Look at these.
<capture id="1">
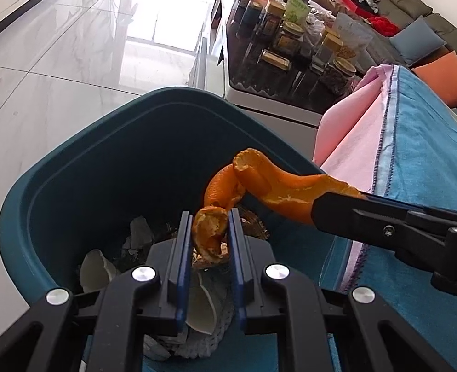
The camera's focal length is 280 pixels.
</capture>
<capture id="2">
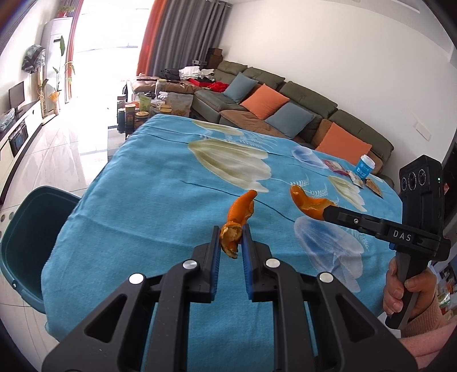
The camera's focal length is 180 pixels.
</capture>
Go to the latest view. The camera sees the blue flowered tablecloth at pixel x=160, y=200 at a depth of 193 millimeters.
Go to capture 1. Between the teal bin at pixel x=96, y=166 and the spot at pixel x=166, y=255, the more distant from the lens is the teal bin at pixel x=96, y=166.
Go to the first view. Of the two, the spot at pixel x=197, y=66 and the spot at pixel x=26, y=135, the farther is the spot at pixel x=197, y=66.
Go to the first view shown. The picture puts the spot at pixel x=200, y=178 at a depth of 264 millimeters.
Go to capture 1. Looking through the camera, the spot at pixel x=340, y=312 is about 71 millimeters away.
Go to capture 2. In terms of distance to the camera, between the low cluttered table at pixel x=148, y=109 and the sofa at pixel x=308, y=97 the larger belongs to the sofa.
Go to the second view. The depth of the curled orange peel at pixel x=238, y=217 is 145 millimeters.
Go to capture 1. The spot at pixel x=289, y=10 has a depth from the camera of 940 millimeters.
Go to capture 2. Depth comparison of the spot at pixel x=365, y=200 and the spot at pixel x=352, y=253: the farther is the spot at pixel x=365, y=200.
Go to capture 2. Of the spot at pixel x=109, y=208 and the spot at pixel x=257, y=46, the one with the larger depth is the spot at pixel x=257, y=46.
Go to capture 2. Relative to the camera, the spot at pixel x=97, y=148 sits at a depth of 1349 millimeters.
